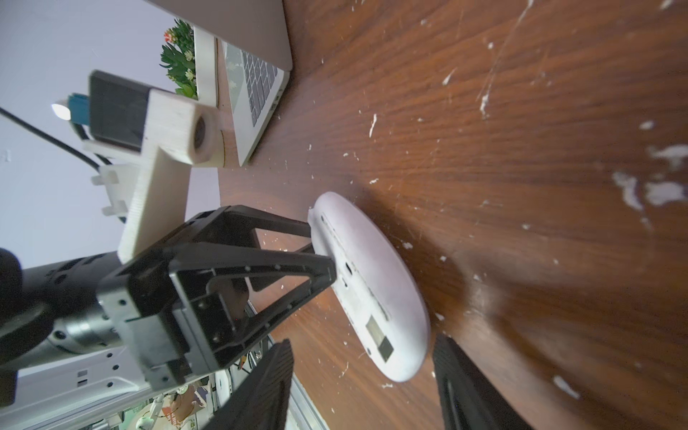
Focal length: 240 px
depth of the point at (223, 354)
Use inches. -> about 5.4 in
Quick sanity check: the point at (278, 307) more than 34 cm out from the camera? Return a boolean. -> false
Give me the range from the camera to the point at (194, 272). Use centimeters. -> about 12.4 cm
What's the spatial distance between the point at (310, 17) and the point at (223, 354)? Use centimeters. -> about 22.9 cm
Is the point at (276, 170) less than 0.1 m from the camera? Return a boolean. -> false
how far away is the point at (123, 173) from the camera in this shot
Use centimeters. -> about 13.2 cm
